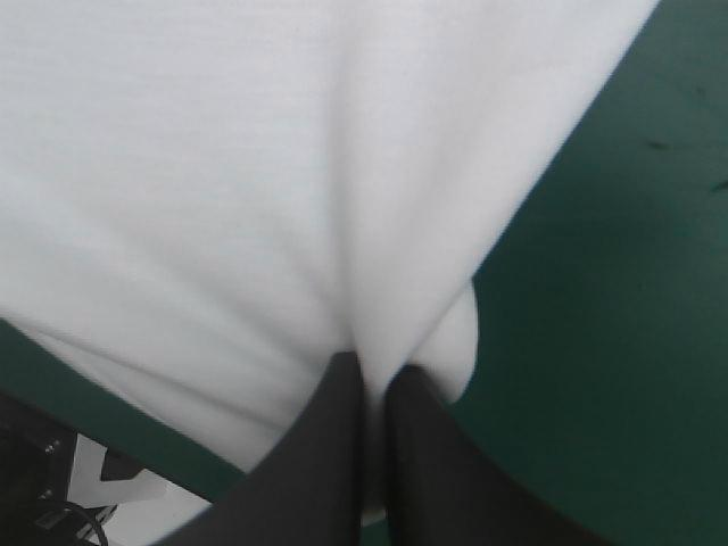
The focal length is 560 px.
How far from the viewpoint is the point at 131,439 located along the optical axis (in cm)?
20.8

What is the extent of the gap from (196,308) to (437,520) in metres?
0.098

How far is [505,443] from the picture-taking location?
6.80 inches

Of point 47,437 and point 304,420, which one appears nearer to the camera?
point 304,420

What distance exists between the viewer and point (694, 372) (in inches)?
5.97

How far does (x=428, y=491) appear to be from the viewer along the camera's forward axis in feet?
0.230

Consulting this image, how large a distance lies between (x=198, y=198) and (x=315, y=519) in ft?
0.335

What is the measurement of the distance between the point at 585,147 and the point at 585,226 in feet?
0.068

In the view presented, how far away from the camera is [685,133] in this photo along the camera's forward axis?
13.5 cm

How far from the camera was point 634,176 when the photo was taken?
0.140 metres

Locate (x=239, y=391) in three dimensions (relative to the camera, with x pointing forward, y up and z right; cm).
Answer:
(14.2, -3.7, -3.1)

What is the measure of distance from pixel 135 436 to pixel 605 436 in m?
0.159

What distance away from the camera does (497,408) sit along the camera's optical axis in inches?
6.69

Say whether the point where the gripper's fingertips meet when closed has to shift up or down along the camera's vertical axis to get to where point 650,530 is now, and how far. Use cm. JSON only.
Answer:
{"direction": "down", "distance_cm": 5.3}

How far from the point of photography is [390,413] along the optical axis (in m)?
0.096

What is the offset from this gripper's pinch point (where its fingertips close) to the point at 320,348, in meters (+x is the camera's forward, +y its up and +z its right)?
(0.013, 0.007, -0.012)

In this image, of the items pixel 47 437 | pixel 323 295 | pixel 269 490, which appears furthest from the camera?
pixel 47 437

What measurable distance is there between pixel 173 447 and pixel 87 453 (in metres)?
0.040

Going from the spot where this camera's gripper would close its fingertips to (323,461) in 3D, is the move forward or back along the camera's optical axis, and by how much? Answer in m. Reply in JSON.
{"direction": "back", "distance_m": 0.044}

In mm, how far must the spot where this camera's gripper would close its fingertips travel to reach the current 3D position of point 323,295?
26

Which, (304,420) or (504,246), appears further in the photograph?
(504,246)

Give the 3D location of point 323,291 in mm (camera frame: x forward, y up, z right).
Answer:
(135, -11, -9)

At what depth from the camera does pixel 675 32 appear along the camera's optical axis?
0.422ft

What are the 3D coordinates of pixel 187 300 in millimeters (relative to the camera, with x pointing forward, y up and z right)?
(147, -14, -46)

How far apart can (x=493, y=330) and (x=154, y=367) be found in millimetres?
93

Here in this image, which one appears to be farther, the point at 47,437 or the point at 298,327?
the point at 47,437

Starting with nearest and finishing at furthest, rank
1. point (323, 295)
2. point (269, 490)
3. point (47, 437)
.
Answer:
point (269, 490) → point (323, 295) → point (47, 437)
